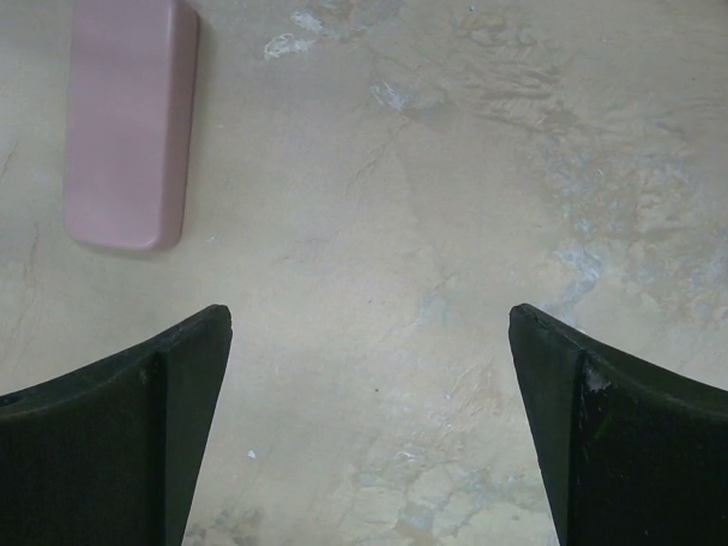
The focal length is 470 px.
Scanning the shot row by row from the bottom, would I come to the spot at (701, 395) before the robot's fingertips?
Yes.

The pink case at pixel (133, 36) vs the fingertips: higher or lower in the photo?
The pink case at pixel (133, 36) is higher in the photo.

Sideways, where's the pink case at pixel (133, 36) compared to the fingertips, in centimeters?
Looks like 14.3 cm left.

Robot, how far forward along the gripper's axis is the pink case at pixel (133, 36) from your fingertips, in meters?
Roughly 0.203 m.

